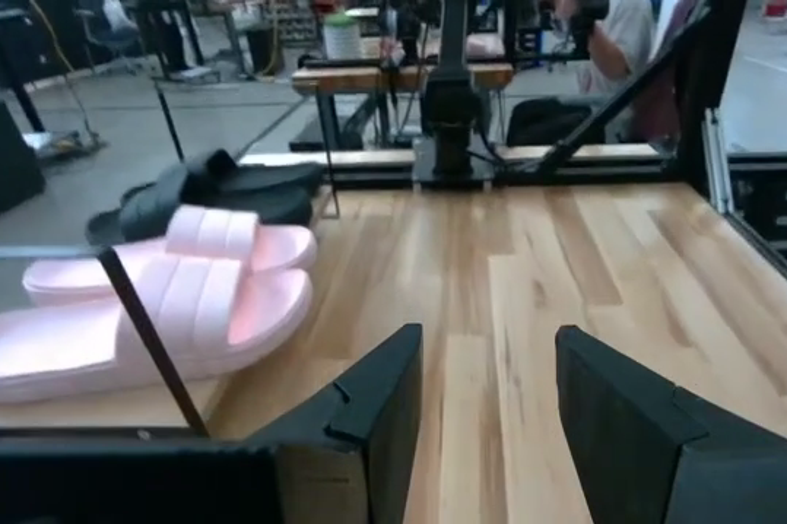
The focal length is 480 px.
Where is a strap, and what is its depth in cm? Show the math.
Position in the image: (210, 232)
Edges: (169, 227), (256, 238)
Size in the image = √((256 − 169)² + (238 − 227)²) = 88 px
Actual size ≈ 7.5 cm
Depth = focal length × actual size / size in the image = 480 × 7.5 / 88 = 40.9 cm
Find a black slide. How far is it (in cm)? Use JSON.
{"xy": [276, 199], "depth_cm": 54.7}
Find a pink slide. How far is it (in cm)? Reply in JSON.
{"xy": [64, 349], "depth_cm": 33.5}
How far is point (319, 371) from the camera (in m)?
0.421
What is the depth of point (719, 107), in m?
0.680
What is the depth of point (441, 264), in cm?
56.6
